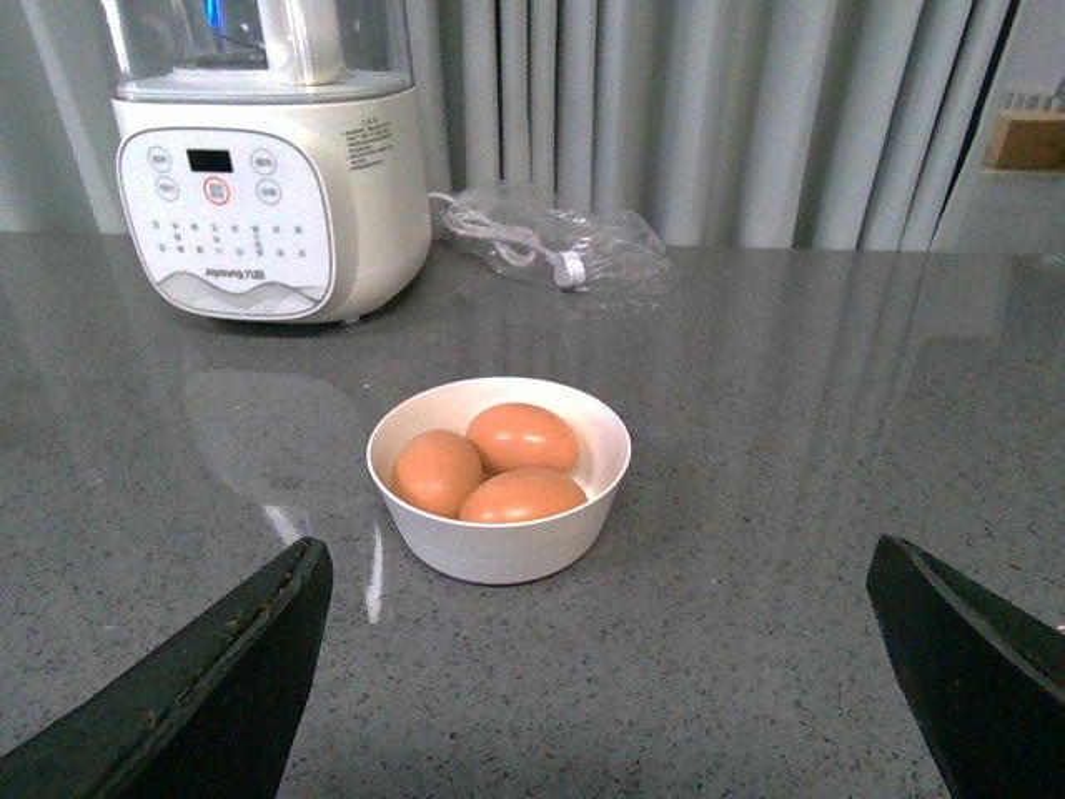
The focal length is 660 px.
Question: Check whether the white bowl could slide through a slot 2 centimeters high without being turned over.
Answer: no

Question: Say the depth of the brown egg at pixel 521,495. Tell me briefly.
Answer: Measured from the camera, the brown egg at pixel 521,495 is 27.6 centimeters away.

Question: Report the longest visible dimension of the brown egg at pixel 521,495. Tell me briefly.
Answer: Tip to tip, the brown egg at pixel 521,495 measures about 5.2 centimeters.

